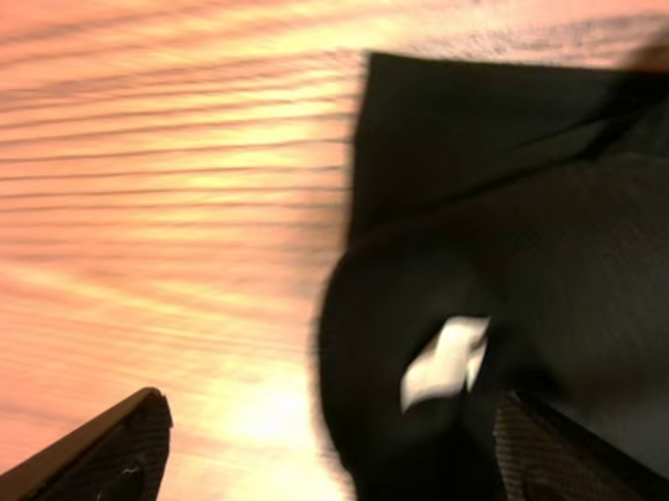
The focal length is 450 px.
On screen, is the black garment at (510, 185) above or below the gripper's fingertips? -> above
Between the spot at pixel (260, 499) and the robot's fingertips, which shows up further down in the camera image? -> the spot at pixel (260, 499)
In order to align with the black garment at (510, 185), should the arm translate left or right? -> right
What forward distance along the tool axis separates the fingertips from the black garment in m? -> 0.085
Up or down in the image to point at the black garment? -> up
